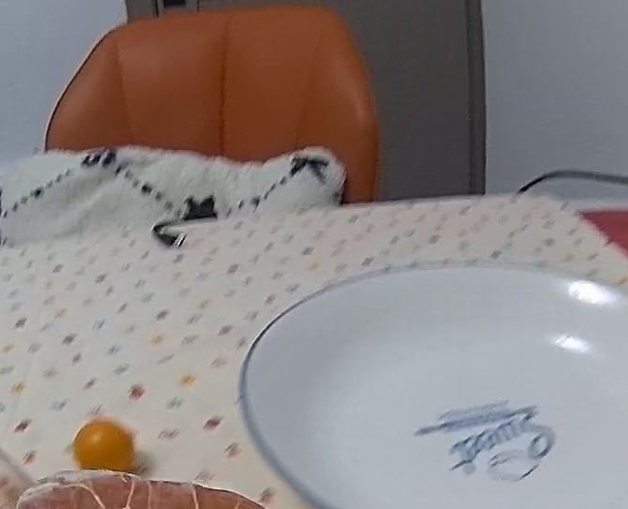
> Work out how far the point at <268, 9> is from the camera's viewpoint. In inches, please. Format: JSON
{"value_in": 39.1}
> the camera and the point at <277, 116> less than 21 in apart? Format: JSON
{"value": false}
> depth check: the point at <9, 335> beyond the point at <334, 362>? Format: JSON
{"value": true}
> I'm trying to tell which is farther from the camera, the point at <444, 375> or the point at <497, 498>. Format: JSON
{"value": "point at <444, 375>"}
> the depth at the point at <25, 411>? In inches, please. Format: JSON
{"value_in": 12.3}
